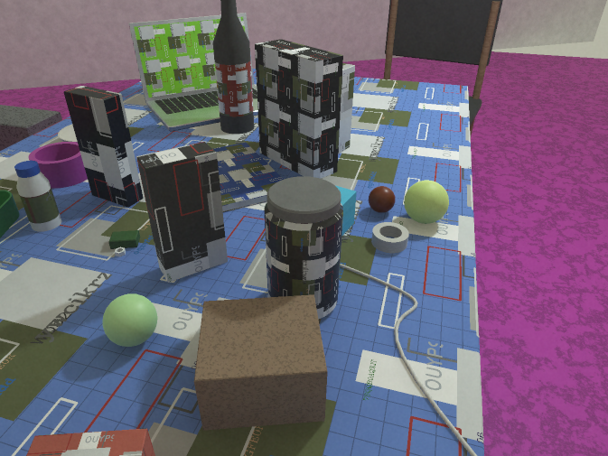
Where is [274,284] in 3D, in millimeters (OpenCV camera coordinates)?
(-34, 65, 527)

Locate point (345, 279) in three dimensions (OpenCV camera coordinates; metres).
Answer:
(0.055, 0.068, 0.610)

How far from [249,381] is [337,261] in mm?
175

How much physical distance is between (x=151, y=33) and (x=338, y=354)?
3.136ft

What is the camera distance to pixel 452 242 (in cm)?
68.2

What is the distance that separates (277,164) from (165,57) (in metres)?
0.498

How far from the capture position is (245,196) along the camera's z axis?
0.763m

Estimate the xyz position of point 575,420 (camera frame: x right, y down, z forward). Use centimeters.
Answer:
(69.0, 48.9, 119.2)

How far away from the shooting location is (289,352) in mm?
416

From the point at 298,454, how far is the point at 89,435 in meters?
0.174

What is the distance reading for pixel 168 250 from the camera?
577 mm

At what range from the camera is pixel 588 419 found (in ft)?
3.918

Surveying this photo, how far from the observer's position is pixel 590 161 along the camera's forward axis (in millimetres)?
2462

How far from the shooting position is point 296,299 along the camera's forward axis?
474mm

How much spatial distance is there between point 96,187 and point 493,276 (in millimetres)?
1380

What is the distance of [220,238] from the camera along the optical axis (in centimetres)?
61.2

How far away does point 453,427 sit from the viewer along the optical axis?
431mm

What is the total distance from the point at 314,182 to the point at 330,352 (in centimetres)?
18.7
